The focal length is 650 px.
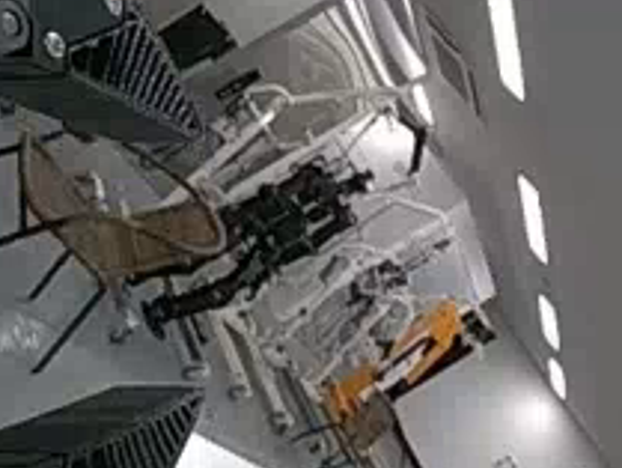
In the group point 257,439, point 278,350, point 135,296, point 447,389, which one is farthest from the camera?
point 447,389

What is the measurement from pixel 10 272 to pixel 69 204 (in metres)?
0.633

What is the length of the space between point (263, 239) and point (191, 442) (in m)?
2.268

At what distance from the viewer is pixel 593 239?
462.3 centimetres

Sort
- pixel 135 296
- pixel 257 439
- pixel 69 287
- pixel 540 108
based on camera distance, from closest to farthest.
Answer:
1. pixel 69 287
2. pixel 135 296
3. pixel 257 439
4. pixel 540 108

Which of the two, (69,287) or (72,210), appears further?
(69,287)

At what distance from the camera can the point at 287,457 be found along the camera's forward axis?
165.65 inches

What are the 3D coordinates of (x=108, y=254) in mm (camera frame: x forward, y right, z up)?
(2194, -633, -70)

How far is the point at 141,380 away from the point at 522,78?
10.257ft

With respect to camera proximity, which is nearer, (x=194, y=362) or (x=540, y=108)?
(x=194, y=362)

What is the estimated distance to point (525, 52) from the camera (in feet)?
13.631

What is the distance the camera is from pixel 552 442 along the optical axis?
24.343 feet

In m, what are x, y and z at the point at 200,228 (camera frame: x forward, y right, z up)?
(2.303, -0.364, 0.018)

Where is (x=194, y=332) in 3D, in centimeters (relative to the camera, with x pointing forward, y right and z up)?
(380.1, -64.0, -56.2)

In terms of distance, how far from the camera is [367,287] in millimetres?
4374

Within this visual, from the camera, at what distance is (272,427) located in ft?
14.150

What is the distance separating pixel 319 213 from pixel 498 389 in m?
5.319

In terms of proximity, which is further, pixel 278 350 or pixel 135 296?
pixel 278 350

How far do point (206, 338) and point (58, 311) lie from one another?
1.418 metres

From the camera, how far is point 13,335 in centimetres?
235.6

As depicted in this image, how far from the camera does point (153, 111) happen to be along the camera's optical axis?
0.173m

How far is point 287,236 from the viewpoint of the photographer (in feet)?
11.195

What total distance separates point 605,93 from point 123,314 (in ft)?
9.033
